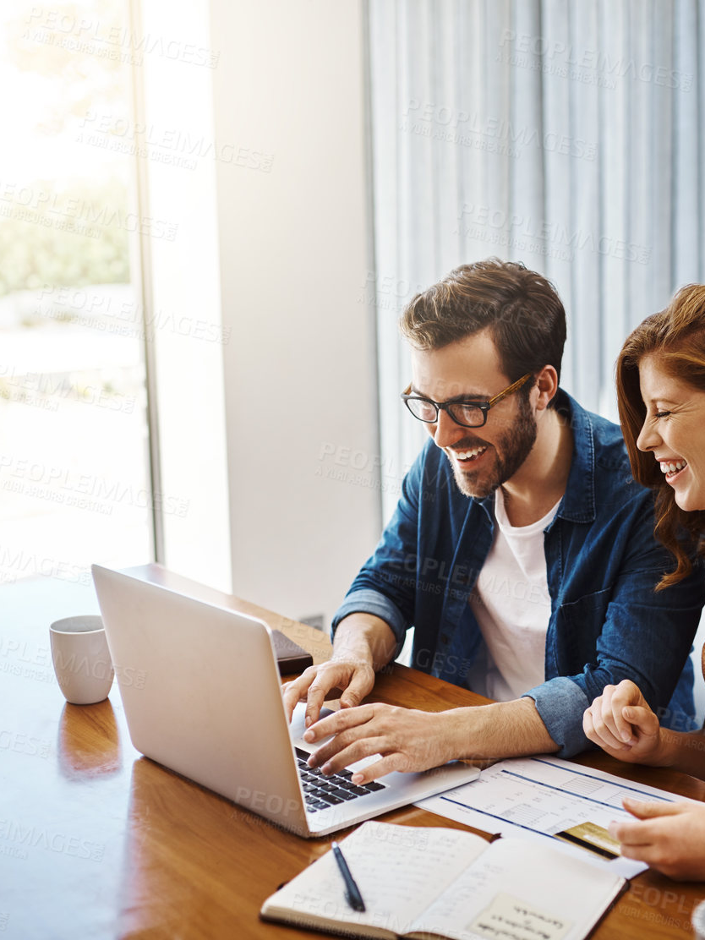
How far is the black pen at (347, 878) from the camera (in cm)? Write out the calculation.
Edge pixels: (333, 844), (359, 912)
True size across the view ≈ 6.8 cm
Apparent size = √((359 - 333)² + (912 - 844)²) = 73 px
Focal length ≈ 1170 px
Depth = focal length · true size / apparent size = 1170 · 6.8 / 73 = 109.0 cm
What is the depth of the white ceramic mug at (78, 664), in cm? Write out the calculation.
Edge pixels: (71, 616), (90, 704)
True size across the view ≈ 12.5 cm
Apparent size = √((90 - 71)² + (704 - 616)²) = 90 px
Depth = focal length · true size / apparent size = 1170 · 12.5 / 90 = 162.5 cm
